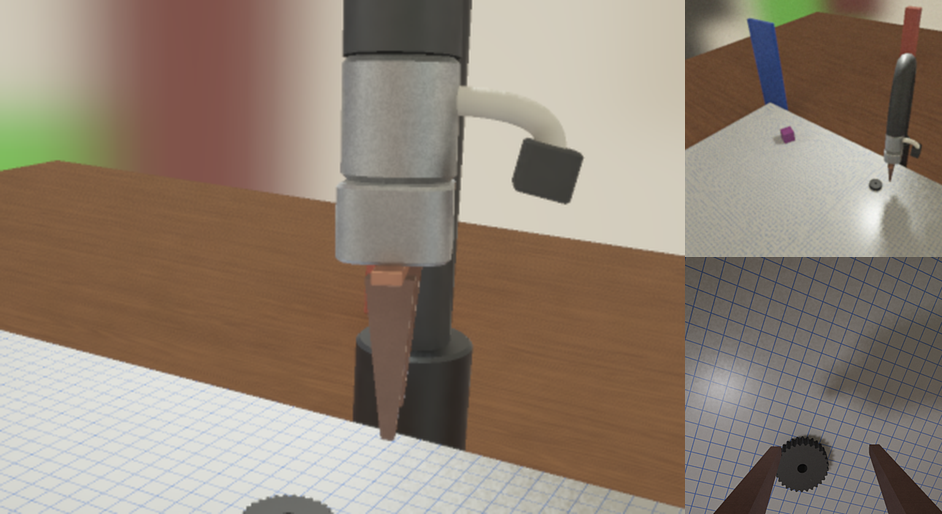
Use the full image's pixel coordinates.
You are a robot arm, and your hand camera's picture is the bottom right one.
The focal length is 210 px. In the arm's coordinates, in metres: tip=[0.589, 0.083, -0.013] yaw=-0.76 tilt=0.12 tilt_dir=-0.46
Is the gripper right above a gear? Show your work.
Gear: pixel (802, 473)
Spot straight below the gripper: (814, 407)
Error right in the picture: about -0.014 m
Error up in the picture: about -0.056 m
Picture right, in the arm's axes = (cos(yaw), sin(yaw)) = (cos(-0.76), sin(-0.76)) = (0.725, -0.689)
Picture up, in the arm's axes = (-sin(yaw), cos(yaw)) = (0.689, 0.725)
Move = error right * picture right + error up * picture up = -0.014 * (0.725, -0.689) + (-0.056) * (0.689, 0.725) = (-0.049, -0.031) m
Goal = tip + move = (0.589, 0.083) + (-0.049, -0.031) = (0.540, 0.052) m
Length of the move = sqrt((-0.049)^2 + (-0.031)^2) = 0.058 m
Lined up (within 0.02 m)? 0.058 >= 0.02, so no
